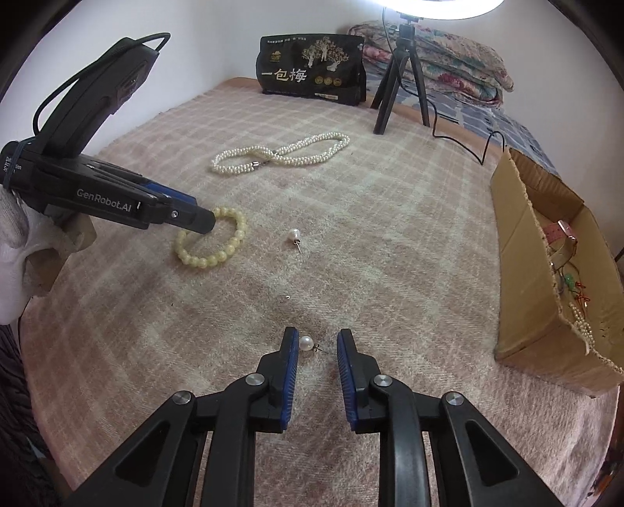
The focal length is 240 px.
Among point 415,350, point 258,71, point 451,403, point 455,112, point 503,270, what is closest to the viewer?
point 451,403

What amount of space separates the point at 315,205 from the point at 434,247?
102mm

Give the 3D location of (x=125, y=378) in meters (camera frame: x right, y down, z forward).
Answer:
(-0.123, 0.070, 0.108)

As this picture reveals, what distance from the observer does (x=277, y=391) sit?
0.073m

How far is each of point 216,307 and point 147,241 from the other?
0.102 m

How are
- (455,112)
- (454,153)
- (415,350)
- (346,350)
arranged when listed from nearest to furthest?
(346,350)
(415,350)
(454,153)
(455,112)

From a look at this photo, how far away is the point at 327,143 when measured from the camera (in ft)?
0.865

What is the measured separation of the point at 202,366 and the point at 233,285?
0.056m

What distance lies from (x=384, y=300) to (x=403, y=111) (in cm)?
42.4

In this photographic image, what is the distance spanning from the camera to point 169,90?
0.372 meters

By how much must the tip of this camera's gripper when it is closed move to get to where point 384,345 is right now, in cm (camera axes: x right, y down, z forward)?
(3.9, 0.6, 0.0)

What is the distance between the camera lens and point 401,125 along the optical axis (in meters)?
0.323

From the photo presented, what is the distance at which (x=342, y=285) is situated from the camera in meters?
0.151

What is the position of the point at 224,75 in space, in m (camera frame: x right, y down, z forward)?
(-0.251, -0.551, 0.471)

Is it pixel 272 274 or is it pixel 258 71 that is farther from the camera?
pixel 258 71

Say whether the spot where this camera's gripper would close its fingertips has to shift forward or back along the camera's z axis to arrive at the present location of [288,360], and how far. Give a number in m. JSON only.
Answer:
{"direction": "back", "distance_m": 0.039}

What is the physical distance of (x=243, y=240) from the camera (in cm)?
17.1

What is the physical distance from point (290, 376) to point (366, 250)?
109mm

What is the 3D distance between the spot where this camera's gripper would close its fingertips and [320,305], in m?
0.022

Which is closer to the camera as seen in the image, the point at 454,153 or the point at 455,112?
the point at 454,153

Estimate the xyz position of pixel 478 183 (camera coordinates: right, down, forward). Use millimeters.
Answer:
(210, -112, 240)

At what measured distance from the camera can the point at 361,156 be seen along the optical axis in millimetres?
247

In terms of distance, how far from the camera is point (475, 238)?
18.1 centimetres

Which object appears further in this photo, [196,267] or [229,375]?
[196,267]

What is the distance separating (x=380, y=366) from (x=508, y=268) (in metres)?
0.131

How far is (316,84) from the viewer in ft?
1.187

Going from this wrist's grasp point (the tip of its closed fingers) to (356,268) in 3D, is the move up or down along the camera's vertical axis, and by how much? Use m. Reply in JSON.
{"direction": "up", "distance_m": 0.038}
